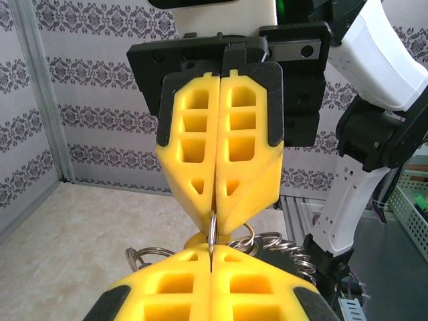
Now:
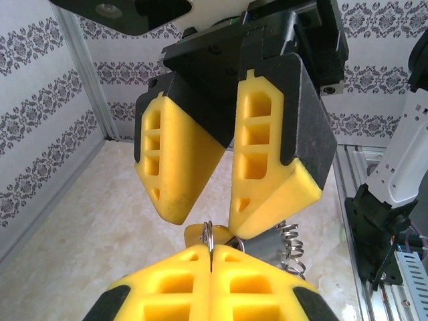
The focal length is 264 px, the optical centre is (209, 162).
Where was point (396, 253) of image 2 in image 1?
[340, 300]
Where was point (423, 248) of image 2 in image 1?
[362, 295]
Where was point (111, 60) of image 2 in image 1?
[76, 104]
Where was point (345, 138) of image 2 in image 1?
[294, 190]
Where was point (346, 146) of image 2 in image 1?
[294, 197]
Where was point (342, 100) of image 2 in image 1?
[290, 157]
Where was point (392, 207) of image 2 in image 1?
[334, 256]
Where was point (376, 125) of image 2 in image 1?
[319, 180]
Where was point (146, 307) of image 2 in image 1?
on the gripper
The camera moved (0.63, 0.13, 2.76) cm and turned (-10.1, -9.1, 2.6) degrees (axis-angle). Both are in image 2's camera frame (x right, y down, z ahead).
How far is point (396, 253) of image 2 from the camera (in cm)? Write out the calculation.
Match in image 1: (340, 300)
Lens distortion: small
Corrected for the turn = (340, 300) rotated by (10.1, 9.1, -2.6) degrees = (390, 248)
Shift in x = 390 − 396 = -6 px, too small to triangulate
Depth by eye ≈ 52.2 cm
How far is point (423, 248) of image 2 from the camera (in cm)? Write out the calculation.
Match in image 1: (362, 295)
Lens distortion: small
Corrected for the turn = (362, 295) rotated by (10.1, 9.1, -2.6) degrees = (416, 244)
Shift in x = 416 − 423 = -7 px, too small to triangulate
Depth by eye ≈ 52.0 cm
